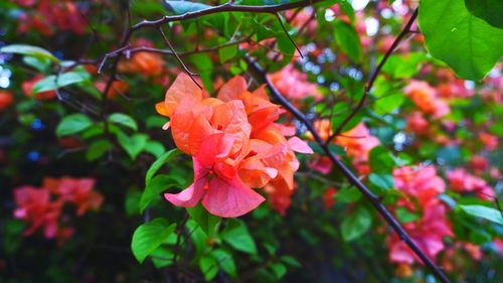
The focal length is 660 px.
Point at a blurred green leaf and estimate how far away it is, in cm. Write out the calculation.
Location: (150, 237)
Opposite edges: (133, 253), (167, 222)
Size in the image = sqrt((167 - 133)^2 + (253 - 222)^2) = 46 px
Physical size: about 3.4 cm
Depth = focal length * physical size / size in the image = 660 * 3.4 / 46 = 48.8 cm
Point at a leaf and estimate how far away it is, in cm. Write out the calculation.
Location: (58, 82)
Opposite edges: (32, 89), (88, 74)
Size in the image = sqrt((88 - 32)^2 + (89 - 74)^2) = 58 px
Physical size: about 5.4 cm
Depth = focal length * physical size / size in the image = 660 * 5.4 / 58 = 61.4 cm
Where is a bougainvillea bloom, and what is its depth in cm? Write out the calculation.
Location: (230, 146)
Opposite edges: (176, 80), (283, 210)
Size in the image = sqrt((283 - 176)^2 + (210 - 80)^2) = 168 px
Physical size: about 11.2 cm
Depth = focal length * physical size / size in the image = 660 * 11.2 / 168 = 44.0 cm
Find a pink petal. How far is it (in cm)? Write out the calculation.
Location: (230, 197)
Opposite edges: (204, 196), (264, 199)
Size in the image = sqrt((264 - 204)^2 + (199 - 196)^2) = 60 px
Physical size: about 3.8 cm
Depth = focal length * physical size / size in the image = 660 * 3.8 / 60 = 41.8 cm
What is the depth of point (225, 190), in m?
0.43
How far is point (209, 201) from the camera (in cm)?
42.9
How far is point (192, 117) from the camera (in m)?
0.44
